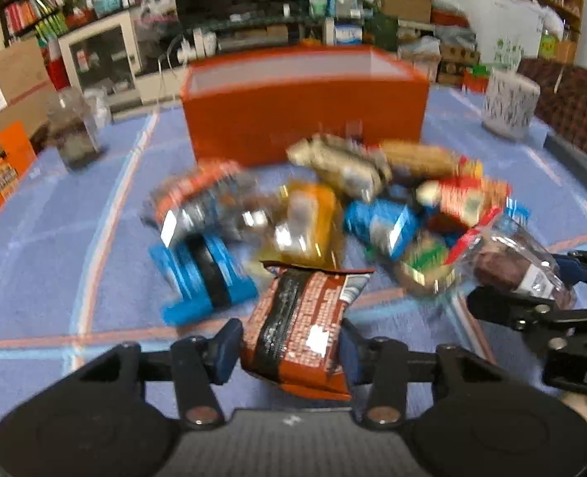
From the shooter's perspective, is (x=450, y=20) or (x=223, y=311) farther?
(x=450, y=20)

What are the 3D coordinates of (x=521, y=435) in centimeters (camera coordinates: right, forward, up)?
(4.7, 4.1, -4.0)

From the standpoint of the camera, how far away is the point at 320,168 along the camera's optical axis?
27.2cm

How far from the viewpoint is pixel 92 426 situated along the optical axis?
4.5cm

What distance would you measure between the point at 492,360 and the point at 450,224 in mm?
121

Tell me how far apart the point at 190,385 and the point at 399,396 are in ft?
0.17

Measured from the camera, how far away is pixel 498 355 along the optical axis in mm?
181

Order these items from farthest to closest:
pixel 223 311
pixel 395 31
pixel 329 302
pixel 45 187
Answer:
1. pixel 395 31
2. pixel 45 187
3. pixel 223 311
4. pixel 329 302

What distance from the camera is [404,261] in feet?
0.73

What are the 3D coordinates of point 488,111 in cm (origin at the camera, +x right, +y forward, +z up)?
(32.4, 41.1, 21.5)

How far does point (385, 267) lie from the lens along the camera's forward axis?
242 mm

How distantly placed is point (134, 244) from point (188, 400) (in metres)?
0.25

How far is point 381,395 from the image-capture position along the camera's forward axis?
6.7 centimetres

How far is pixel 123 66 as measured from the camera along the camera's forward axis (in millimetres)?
1327

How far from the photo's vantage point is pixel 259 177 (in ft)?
1.10

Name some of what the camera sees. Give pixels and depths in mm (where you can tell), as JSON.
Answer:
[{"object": "reddish-brown snack packet", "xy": [301, 327], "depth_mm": 137}, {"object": "clear jar", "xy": [73, 131]}, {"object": "blue striped packet", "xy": [201, 276], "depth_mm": 215}, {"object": "orange box", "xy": [305, 102], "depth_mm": 294}, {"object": "yellow packet", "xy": [309, 219], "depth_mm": 223}, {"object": "blue-clothed desk", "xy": [56, 264], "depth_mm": 261}]

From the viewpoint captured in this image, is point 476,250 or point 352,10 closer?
point 476,250

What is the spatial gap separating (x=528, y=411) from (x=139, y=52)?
5.974 feet
